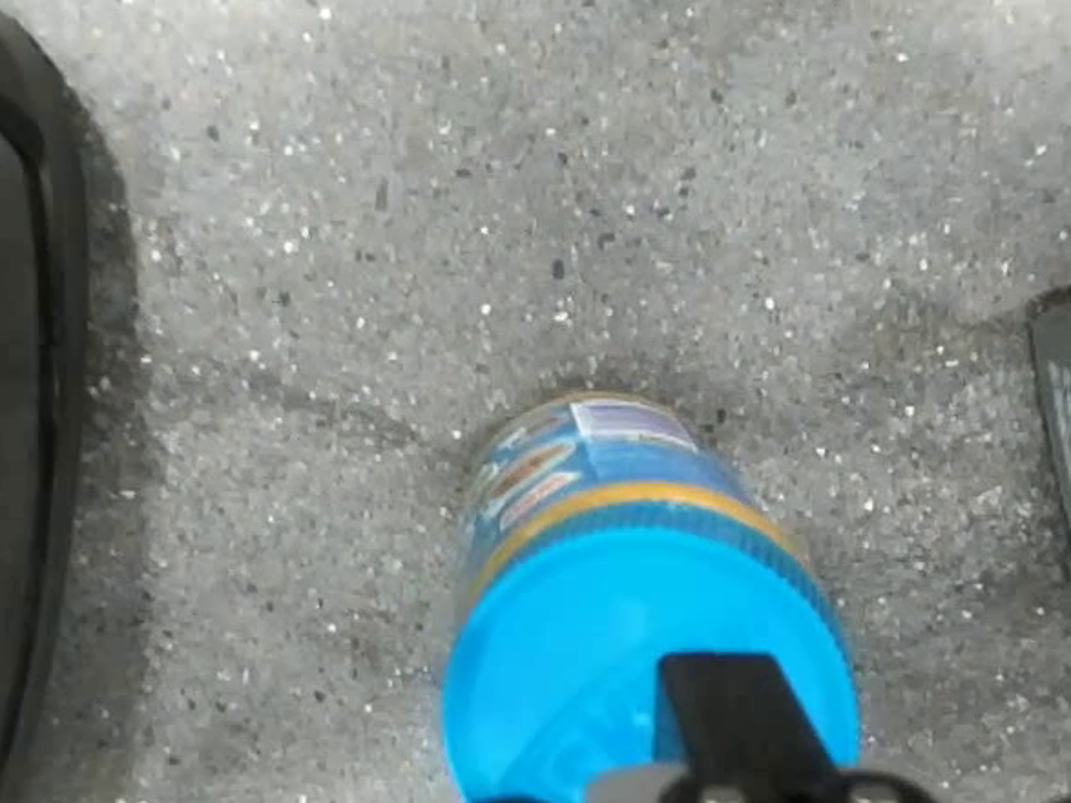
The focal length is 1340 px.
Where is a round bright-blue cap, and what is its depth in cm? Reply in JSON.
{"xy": [628, 595], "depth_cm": 22.2}
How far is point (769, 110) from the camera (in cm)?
32.2
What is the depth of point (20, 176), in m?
0.279
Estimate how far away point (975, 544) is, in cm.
35.9
